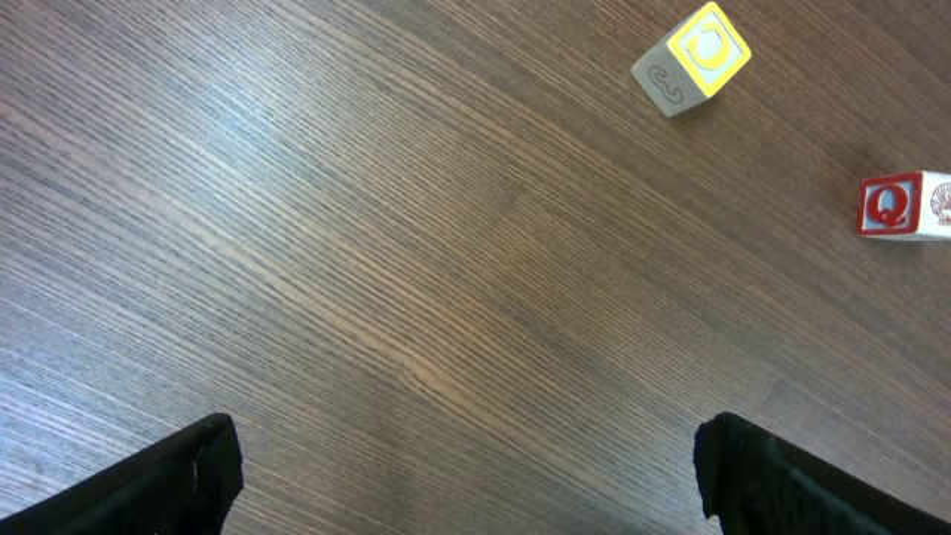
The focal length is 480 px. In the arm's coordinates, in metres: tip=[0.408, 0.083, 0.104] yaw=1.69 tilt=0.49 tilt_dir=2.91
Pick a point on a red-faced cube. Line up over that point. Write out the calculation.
Red-faced cube: at (907, 199)
Going straight down, the gripper lands at: (426, 345)
Offset right in the picture ≈ 0.226 m
Offset up in the picture ≈ 0.070 m
Picture right, in the arm's axes = (cos(yaw), sin(yaw)) = (cos(1.69), sin(1.69)) = (-0.119, 0.993)
Picture up, in the arm's axes = (-sin(yaw), cos(yaw)) = (-0.993, -0.119)
Move = offset right * picture right + offset up * picture up = 0.226 * (-0.119, 0.993) + 0.070 * (-0.993, -0.119) = (-0.096, 0.216) m
Goal = tip + move = (0.408, 0.083) + (-0.096, 0.216) = (0.312, 0.299) m
Distance to move = sqrt((-0.096)^2 + 0.216^2) = 0.236 m
Lined up already (within 0.02 m)? 0.236 >= 0.02, so no
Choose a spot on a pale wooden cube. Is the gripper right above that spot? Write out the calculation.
Pale wooden cube: at (702, 52)
Going straight down, the gripper lands at: (426, 345)
Offset right in the picture ≈ 0.110 m
Offset up in the picture ≈ 0.125 m
Picture right, in the arm's axes = (cos(yaw), sin(yaw)) = (cos(1.69), sin(1.69)) = (-0.119, 0.993)
Picture up, in the arm's axes = (-sin(yaw), cos(yaw)) = (-0.993, -0.119)
Move = offset right * picture right + offset up * picture up = 0.110 * (-0.119, 0.993) + 0.125 * (-0.993, -0.119) = (-0.137, 0.094) m
Goal = tip + move = (0.408, 0.083) + (-0.137, 0.094) = (0.271, 0.177) m
Distance to move = sqrt((-0.137)^2 + 0.094^2) = 0.166 m
Lined up (within 0.02 m)? 0.166 >= 0.02, so no
